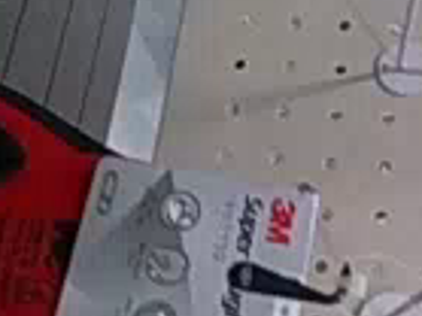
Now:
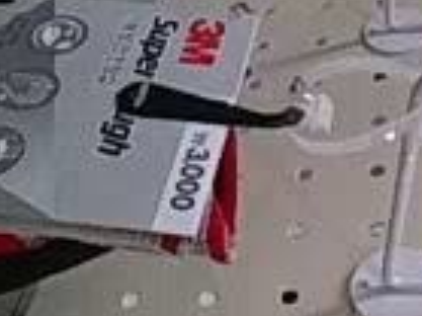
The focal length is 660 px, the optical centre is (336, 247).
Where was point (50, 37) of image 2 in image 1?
[174, 214]
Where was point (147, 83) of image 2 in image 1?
[248, 264]
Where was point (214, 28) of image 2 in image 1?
[287, 208]
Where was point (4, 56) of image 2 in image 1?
[147, 233]
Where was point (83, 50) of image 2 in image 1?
[199, 227]
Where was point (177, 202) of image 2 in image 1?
out of view
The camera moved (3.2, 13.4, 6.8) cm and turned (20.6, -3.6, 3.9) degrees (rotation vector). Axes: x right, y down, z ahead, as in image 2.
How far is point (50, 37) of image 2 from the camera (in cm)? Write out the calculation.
Match in image 1: (174, 214)
Lens distortion: small
With the camera's turn undone = (174, 214) rotated by (-20.6, 3.6, -3.9) degrees = (217, 467)
Disparity in y = 467 - 37 = 430 px
Pixels from centre = 467 - 247 = 220 px
Depth = (focal length * move down - pixels from centre * move ahead) / disparity = (660 * 13.4 - 220 * 6.8) / 430 = (8844 - 1496) / 430 = 7348 / 430 = 17.1 cm
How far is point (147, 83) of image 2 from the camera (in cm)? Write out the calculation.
Match in image 1: (248, 264)
Lens distortion: small
With the camera's turn undone = (248, 264) rotated by (-20.6, 3.6, -3.9) degrees = (295, 519)
Disparity in y = 519 - 83 = 436 px
Pixels from centre = 519 - 247 = 272 px
Depth = (focal length * move down - pixels from centre * move ahead) / disparity = (660 * 13.4 - 272 * 6.8) / 436 = (8844 - 1849.6) / 436 = 6994.4 / 436 = 16.0 cm
